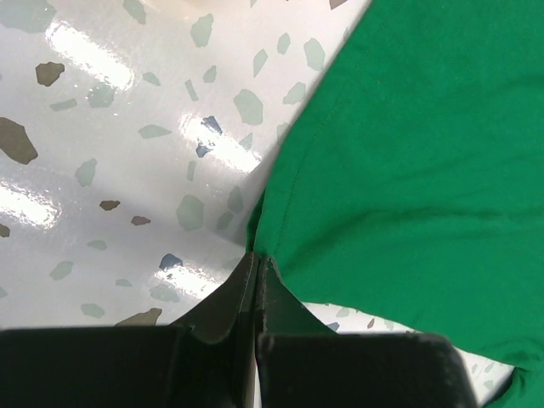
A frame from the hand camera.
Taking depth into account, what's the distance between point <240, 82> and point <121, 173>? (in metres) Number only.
0.077
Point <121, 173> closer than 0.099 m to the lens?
no
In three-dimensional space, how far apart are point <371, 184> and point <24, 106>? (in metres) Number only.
0.189
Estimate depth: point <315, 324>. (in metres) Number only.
0.078
